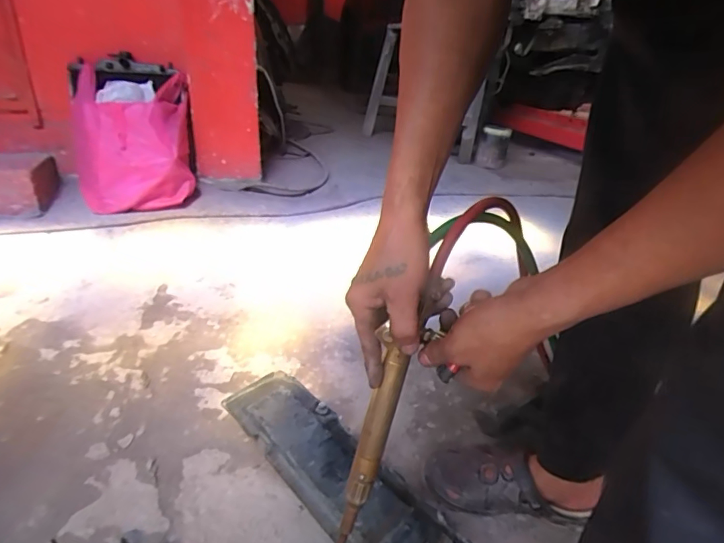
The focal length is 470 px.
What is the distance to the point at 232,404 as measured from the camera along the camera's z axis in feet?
2.310

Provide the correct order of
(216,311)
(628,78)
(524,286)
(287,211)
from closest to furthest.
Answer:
(524,286), (628,78), (216,311), (287,211)

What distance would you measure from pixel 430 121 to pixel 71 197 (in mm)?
1709

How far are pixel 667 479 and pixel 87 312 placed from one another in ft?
3.874

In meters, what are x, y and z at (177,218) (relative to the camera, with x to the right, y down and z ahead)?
(-0.621, -0.177, 1.597)

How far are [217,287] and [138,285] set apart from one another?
199 millimetres

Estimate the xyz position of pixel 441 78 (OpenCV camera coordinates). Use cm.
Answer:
(6.8, -16.4, 40.3)

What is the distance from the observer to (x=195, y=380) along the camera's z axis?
943 mm

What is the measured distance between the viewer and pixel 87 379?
0.912 meters

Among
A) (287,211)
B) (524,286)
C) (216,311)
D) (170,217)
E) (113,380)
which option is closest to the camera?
(524,286)

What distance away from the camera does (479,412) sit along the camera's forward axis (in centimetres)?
89.9

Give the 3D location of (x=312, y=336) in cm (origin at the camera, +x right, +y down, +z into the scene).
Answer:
(-11.4, 15.0, 109.6)

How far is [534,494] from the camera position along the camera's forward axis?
0.680m

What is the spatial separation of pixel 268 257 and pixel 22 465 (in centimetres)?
86.2

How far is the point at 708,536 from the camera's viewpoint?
1.137ft

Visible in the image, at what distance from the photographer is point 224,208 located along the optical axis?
1.724m

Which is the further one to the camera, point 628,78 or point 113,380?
point 113,380

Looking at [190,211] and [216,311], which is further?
[190,211]

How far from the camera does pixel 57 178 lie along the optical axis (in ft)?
5.623

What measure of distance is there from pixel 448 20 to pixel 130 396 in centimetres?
82.6

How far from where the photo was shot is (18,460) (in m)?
0.765

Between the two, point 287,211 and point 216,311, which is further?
point 287,211

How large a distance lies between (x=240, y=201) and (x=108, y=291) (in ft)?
2.180
